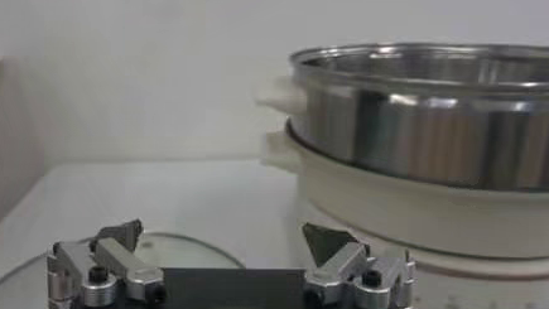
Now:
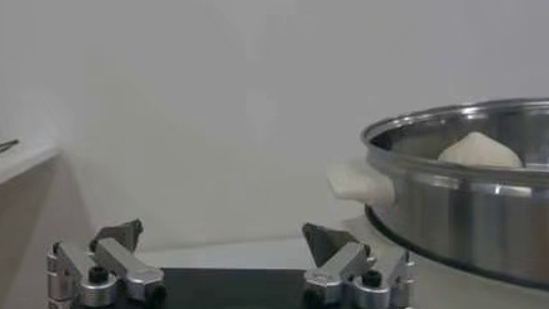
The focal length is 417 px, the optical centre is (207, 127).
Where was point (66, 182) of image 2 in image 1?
[12, 89]
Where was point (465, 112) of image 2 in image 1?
[382, 51]
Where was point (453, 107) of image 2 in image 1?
[372, 45]
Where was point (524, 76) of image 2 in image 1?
[445, 30]
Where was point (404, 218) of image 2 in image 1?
[311, 125]
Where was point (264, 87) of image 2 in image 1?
[214, 14]
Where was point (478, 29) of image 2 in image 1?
out of view
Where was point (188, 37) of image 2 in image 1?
out of view
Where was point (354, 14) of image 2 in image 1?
out of view
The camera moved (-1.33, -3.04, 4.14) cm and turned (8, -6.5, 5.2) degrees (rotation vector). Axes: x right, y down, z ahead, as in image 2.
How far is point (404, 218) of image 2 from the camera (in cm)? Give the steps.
Match in image 1: (311, 125)
Lens distortion: small
With the camera's turn undone = (311, 125) rotated by (-8, 6.5, -5.2) degrees = (366, 172)
Disparity in y = 172 - 218 = -46 px
Pixels from centre = 172 - 127 = 45 px
Depth = (focal length * move down - pixels from centre * move ahead) / disparity = (417 * (-3.04) - 45 * 4.14) / (-46) = (-1267.68 - 186.3) / (-46) = -1453.98 / (-46) = 31.6 cm
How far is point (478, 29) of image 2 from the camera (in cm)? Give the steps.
Match in image 1: out of view, so can't triangulate
Depth ≈ 62.1 cm
